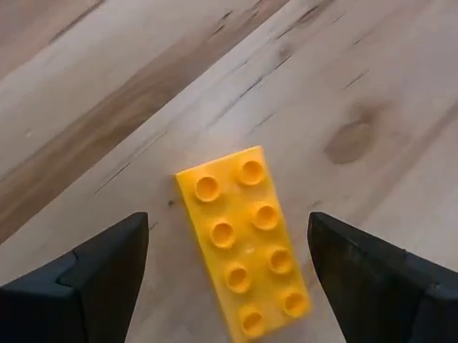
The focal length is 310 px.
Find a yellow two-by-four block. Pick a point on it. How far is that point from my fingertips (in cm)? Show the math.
Where the fingertips would meet: at (232, 228), depth ≈ 11.0 cm
Yellow two-by-four block: at (244, 242), depth ≈ 10.8 cm
Ahead = object depth - fingertip depth = 10.8 - 11.0 = -0.2 cm
Right of the fingertips ≈ 0.4 cm
Down from the fingertips ≈ 0.5 cm
Distance = √(ahead² + right² + down²) = √((-0.2)² + 0.4² + 0.5²) = 0.7 cm
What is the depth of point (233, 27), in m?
0.128
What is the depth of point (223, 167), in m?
0.110
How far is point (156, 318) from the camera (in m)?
0.119
